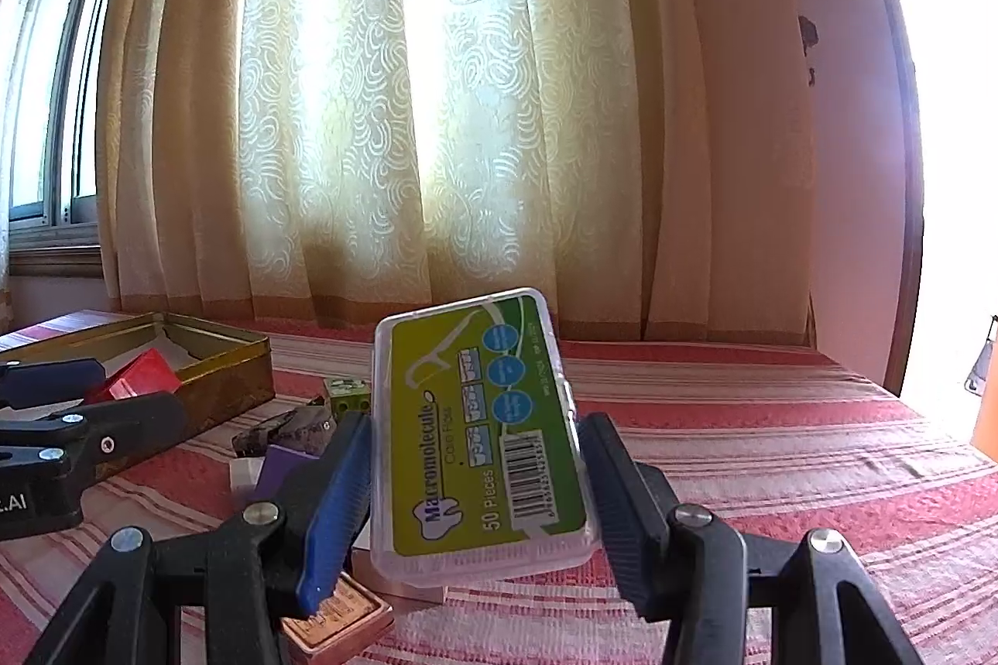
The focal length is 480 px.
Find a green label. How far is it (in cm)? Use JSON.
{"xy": [482, 466], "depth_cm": 10.2}
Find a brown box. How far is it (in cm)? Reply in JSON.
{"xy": [224, 378], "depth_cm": 32.1}
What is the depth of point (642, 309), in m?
0.56
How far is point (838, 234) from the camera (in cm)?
54.5
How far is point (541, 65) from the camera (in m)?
0.53
